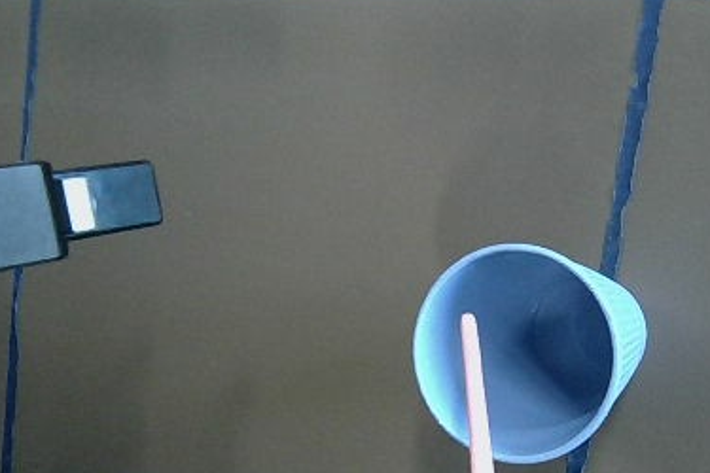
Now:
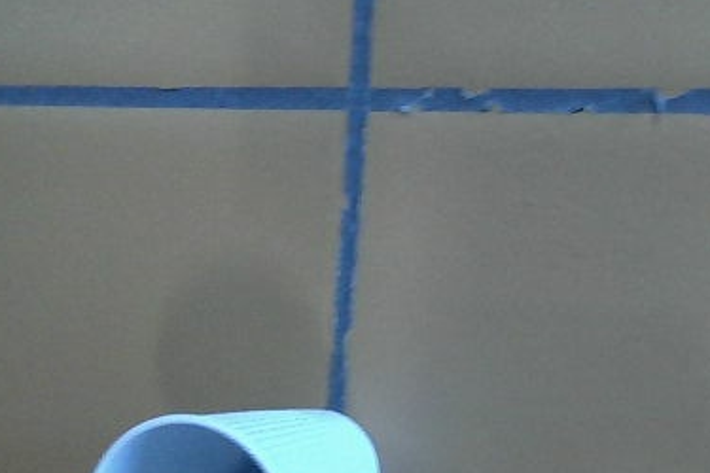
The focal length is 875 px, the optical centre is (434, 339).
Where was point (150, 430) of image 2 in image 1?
[485, 260]
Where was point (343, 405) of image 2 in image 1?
[616, 273]
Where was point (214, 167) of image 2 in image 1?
[508, 46]
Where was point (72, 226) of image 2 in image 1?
[365, 100]
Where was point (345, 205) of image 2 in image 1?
[634, 83]
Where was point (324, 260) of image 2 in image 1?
[609, 135]
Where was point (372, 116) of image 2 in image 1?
out of view
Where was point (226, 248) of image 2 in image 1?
[512, 123]
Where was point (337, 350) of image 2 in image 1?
[614, 222]
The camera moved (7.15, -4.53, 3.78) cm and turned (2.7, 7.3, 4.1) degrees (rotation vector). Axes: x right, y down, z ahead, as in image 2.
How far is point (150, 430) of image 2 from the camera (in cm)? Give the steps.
Match in image 1: (485, 260)
Lens distortion: small
With the camera's turn undone = (485, 260) rotated by (-2.7, -7.3, -4.1) degrees = (369, 302)
Disparity in x = 369 - 150 = 219 px
Pixels from centre = 369 - 434 = -65 px
Depth = (focal length * move right - pixels from centre * move ahead) / disparity = (875 * 7.15 - (-65) * 3.78) / 219 = (6256.25 - (-245.7)) / 219 = 6501.95 / 219 = 29.7 cm
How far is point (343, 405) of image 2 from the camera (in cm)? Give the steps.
Match in image 1: (616, 273)
Lens distortion: small
With the camera's turn undone = (616, 273) rotated by (-2.7, -7.3, -4.1) degrees = (498, 307)
Disparity in x = 498 - 343 = 155 px
Pixels from centre = 498 - 434 = 64 px
Depth = (focal length * move right - pixels from centre * move ahead) / disparity = (875 * 7.15 - 64 * 3.78) / 155 = (6256.25 - 241.92) / 155 = 6014.33 / 155 = 38.8 cm
